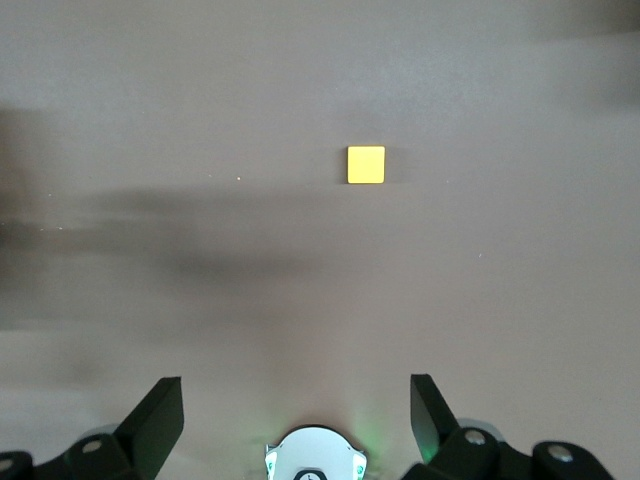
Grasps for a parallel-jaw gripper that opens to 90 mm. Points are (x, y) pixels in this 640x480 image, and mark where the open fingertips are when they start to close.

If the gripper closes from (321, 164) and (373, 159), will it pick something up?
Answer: No

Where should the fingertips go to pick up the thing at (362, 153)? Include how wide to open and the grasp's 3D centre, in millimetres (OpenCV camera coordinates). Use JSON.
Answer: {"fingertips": [[341, 163], [388, 163]], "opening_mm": 69, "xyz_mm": [62, -113, 562]}

